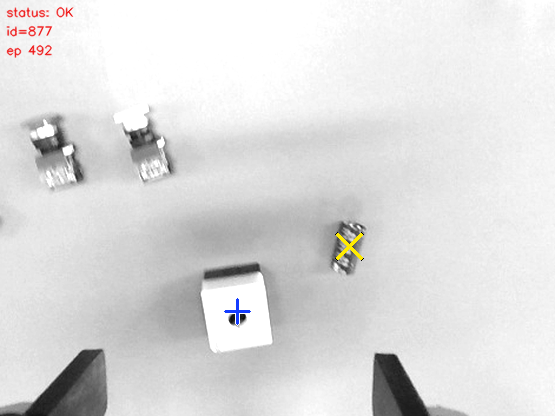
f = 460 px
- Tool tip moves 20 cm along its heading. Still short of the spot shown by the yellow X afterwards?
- yep
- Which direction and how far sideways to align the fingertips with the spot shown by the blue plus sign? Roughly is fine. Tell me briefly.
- Should be 3 cm to the left.
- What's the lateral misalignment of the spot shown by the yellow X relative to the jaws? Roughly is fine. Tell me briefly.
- Probably 11 cm to the right.
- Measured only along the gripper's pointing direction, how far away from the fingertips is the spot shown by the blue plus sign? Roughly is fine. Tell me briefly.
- Around 37 cm to go.
